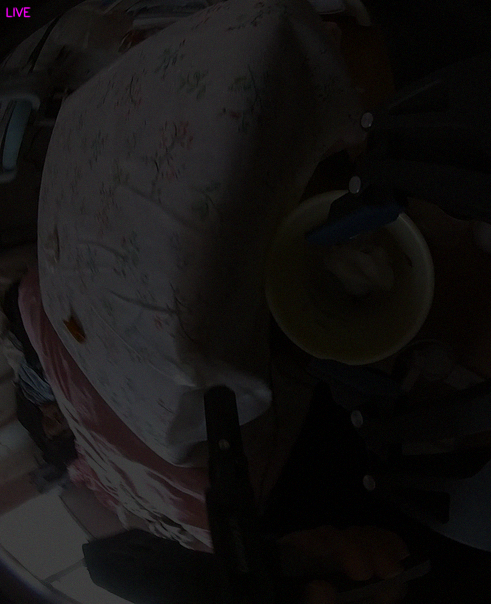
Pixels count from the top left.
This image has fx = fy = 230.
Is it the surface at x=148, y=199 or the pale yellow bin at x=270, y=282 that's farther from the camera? The pale yellow bin at x=270, y=282
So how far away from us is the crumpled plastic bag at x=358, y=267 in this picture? 38.7 cm
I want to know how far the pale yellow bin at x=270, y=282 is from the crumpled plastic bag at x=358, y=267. 19.4 cm
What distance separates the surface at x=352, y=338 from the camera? 32.5 cm
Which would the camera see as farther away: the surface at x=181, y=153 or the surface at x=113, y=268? The surface at x=113, y=268
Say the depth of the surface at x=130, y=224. 15.3 cm
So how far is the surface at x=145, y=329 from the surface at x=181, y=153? 13.2 cm
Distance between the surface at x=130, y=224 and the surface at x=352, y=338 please 31.8 cm
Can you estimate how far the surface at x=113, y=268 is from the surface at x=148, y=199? 8.1 cm
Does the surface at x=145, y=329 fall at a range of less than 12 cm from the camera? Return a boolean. False
